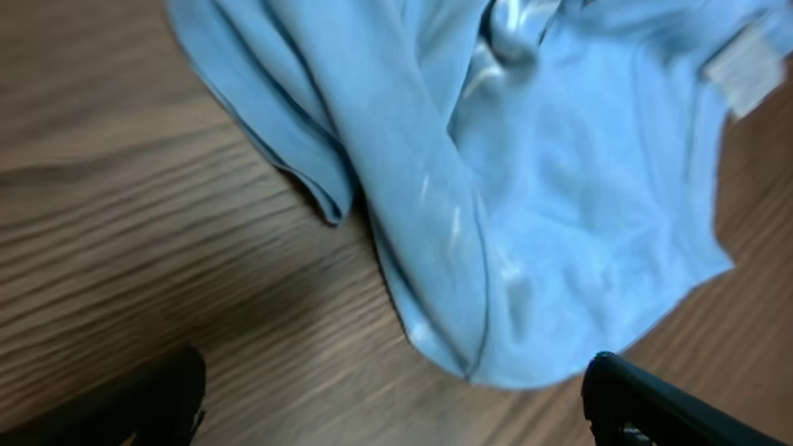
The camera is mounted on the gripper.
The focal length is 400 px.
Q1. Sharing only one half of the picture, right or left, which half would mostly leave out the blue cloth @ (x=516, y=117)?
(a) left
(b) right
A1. a

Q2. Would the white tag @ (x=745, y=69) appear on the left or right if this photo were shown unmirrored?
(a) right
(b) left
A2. a

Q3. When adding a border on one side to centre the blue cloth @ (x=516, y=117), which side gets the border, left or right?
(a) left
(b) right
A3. b

